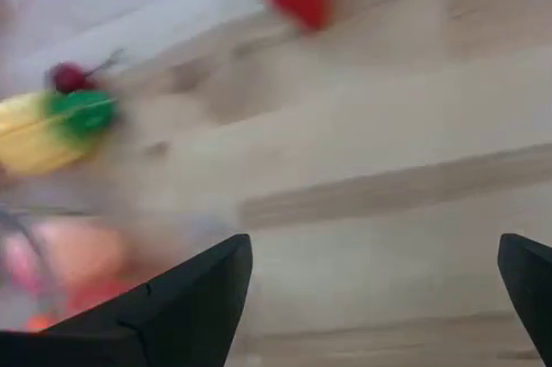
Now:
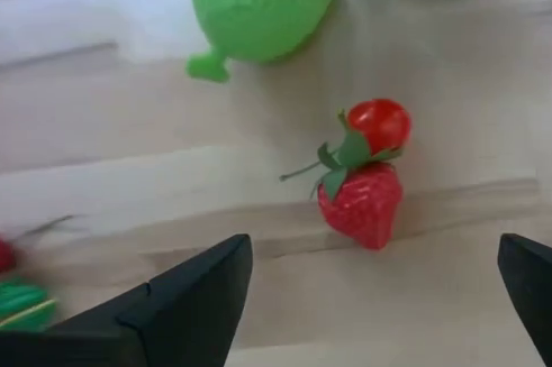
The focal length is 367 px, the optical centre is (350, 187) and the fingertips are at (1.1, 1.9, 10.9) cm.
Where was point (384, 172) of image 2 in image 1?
out of view
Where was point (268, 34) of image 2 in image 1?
out of view
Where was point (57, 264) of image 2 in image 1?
[120, 85]
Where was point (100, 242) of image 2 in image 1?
[146, 66]
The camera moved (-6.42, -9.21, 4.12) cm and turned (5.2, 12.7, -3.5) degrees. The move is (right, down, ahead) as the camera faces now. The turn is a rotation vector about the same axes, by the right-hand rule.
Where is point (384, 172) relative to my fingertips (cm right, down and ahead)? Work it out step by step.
Match in image 1: out of view, so can't triangulate
Depth by eye ≈ 13.1 cm
Right of the camera = (x - centre x) × depth / focal length = (384 - 350) × 13.1 / 367 = 1.2 cm
Down from the camera = (y - centre y) × depth / focal length = (172 - 187) × 13.1 / 367 = -0.5 cm
Offset = (right, down, depth) - fingertips = (1.2, -0.5, 13.1) - (1.1, 1.9, 10.9) = (0.1, -2.4, 2.2) cm
Is that point where the fingertips would close? no
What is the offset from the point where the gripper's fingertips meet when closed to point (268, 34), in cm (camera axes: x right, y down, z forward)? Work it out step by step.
Match in image 1: out of view, so can't triangulate
Depth by eye ≈ 13.3 cm
Right of the camera = (x - centre x) × depth / focal length = (268 - 350) × 13.3 / 367 = -3.0 cm
Down from the camera = (y - centre y) × depth / focal length = (34 - 187) × 13.3 / 367 = -5.5 cm
Offset = (right, down, depth) - fingertips = (-3.0, -5.5, 13.3) - (1.1, 1.9, 10.9) = (-4.1, -7.4, 2.4) cm
Is that point where the fingertips would close? no
